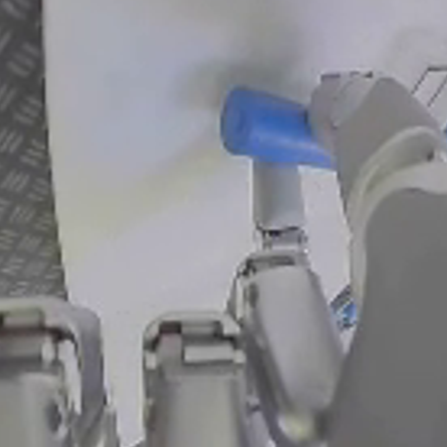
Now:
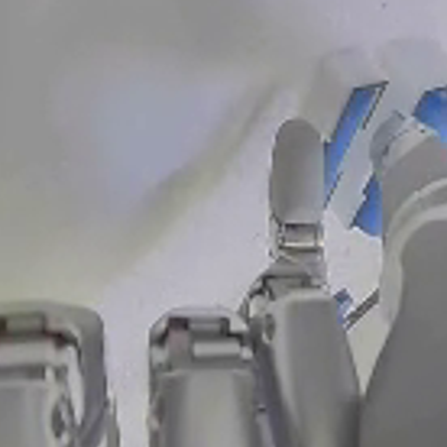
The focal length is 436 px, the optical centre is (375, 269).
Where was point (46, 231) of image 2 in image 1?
[158, 134]
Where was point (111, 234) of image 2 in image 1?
[208, 152]
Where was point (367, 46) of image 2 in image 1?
[442, 32]
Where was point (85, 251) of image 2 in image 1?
[183, 161]
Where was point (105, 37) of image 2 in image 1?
out of view
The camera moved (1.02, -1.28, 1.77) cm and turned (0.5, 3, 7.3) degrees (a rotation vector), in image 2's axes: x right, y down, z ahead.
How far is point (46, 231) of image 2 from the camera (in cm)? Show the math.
In image 1: (158, 134)
Lens distortion: too large to triangulate
Depth by eye ≈ 8.5 cm
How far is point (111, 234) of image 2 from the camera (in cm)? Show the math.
In image 1: (208, 152)
Lens distortion: too large to triangulate
Depth by eye ≈ 10.4 cm
